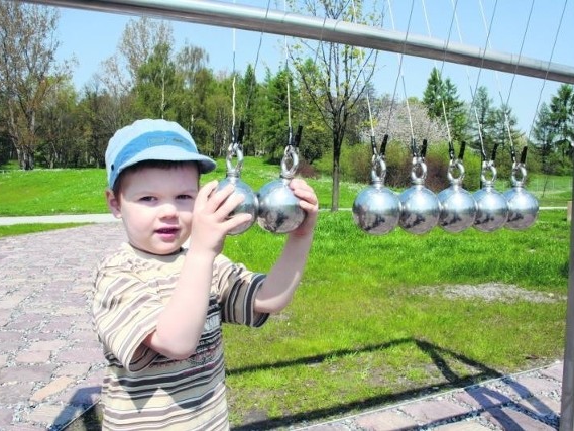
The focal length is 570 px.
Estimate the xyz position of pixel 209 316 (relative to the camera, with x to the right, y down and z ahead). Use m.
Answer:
(-0.26, 0.33, 1.87)

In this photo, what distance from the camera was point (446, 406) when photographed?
385 cm

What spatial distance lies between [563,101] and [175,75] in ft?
87.4

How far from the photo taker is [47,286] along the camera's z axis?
768 cm

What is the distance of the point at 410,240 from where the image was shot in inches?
422

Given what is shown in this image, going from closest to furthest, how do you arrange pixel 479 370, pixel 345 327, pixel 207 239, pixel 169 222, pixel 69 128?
pixel 207 239, pixel 169 222, pixel 479 370, pixel 345 327, pixel 69 128

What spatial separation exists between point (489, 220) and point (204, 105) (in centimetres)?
3382

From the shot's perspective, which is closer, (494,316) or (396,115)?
(494,316)

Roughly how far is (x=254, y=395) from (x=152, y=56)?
27669mm

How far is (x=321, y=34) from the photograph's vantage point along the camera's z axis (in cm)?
161

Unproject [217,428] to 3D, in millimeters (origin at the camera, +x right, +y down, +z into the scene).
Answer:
(-226, 691, 1851)

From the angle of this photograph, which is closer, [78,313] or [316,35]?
[316,35]

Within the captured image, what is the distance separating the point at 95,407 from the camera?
3.90 metres

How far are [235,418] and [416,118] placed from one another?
80.5ft

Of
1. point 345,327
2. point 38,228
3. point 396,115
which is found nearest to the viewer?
point 345,327

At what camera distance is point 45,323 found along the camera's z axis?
19.3 feet

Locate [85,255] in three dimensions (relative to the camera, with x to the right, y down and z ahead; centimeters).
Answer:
(-362, 72, 1018)

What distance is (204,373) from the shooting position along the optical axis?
180 centimetres

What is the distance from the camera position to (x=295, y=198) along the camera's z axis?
1573mm

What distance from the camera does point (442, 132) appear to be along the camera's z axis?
2631cm

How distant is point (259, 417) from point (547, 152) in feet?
29.3

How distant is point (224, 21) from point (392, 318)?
16.3ft
